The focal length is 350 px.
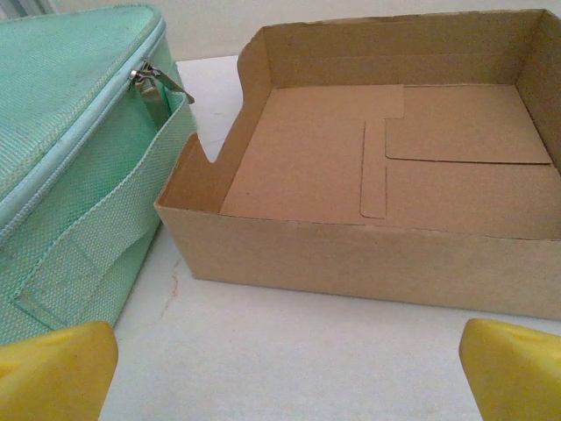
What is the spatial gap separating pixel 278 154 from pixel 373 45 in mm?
121

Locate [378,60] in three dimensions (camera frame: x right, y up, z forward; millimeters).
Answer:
(80, 123, 282)

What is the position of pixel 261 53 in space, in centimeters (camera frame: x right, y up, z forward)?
(-1.6, 12.8, 28.1)

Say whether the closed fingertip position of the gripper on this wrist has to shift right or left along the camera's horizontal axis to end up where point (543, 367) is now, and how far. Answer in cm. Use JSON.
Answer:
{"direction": "right", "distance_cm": 4.9}

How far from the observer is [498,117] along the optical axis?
0.813ft

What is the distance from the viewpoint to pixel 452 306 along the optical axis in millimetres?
157

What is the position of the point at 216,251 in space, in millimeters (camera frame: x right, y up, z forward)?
(-30, -19, 161)

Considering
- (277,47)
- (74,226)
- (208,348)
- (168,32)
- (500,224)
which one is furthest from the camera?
(168,32)

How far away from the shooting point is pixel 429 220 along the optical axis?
195mm

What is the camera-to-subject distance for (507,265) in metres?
0.126

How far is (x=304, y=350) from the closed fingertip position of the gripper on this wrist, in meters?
0.070

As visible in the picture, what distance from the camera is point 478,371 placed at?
8.6 centimetres

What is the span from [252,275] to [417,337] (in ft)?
0.268

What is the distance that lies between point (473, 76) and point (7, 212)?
1.027 feet

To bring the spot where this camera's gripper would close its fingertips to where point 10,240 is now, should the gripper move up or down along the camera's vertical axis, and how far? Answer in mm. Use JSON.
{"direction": "up", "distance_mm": 24}

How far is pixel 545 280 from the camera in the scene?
12.9 cm

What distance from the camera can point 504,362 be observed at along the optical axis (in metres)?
0.076

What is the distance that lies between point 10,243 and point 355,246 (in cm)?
12.4

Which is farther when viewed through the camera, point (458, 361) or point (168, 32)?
point (168, 32)

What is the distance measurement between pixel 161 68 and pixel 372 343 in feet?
0.661

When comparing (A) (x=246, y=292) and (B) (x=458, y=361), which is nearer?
(B) (x=458, y=361)

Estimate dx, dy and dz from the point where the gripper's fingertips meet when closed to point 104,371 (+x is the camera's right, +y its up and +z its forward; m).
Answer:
(-0.048, -0.008, -0.004)

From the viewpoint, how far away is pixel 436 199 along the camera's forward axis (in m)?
0.205

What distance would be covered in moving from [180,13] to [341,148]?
0.289 metres

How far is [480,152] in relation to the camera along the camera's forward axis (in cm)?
22.6

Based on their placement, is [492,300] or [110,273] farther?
[110,273]

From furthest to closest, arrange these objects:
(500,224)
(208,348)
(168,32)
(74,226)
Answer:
(168,32) > (500,224) > (208,348) > (74,226)
